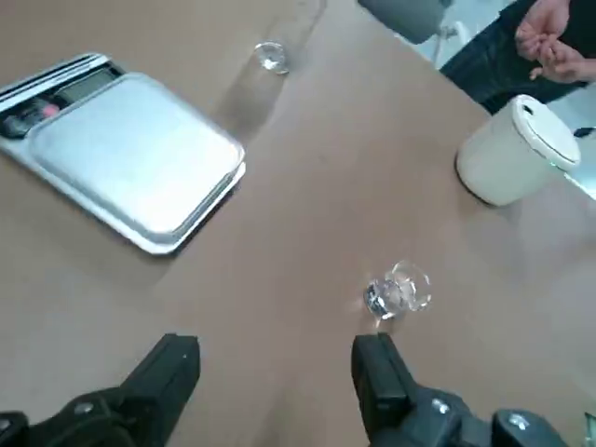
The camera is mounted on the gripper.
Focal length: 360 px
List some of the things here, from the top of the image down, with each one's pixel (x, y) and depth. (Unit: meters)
silver digital scale: [117, 142]; 0.326 m
white cup with lid: [524, 145]; 0.525 m
clear drinking glass: [405, 287]; 0.399 m

